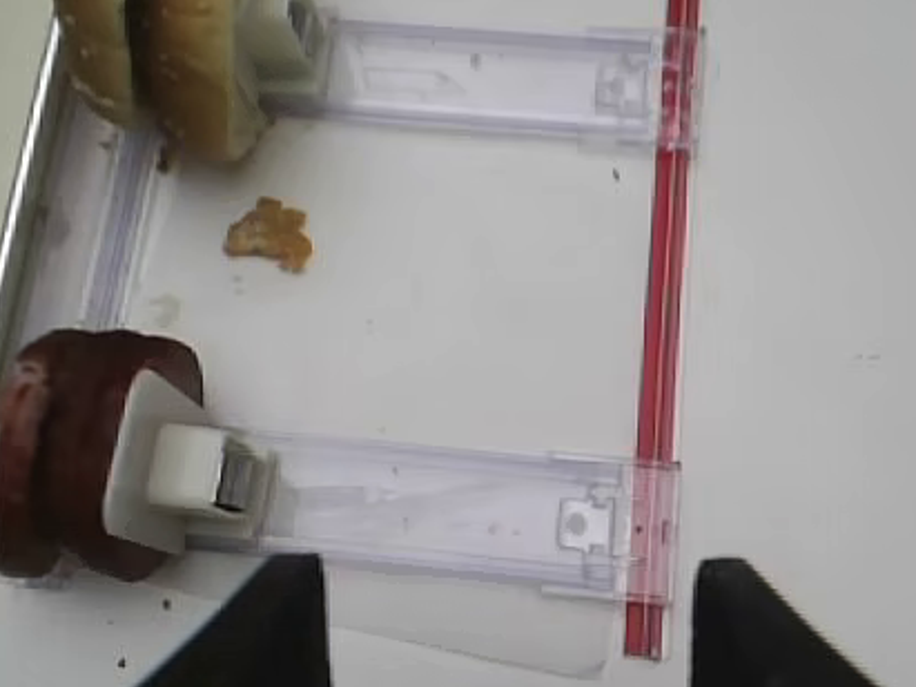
What depth does the camera see the crumb at <266, 235> at? Round it. 33 centimeters
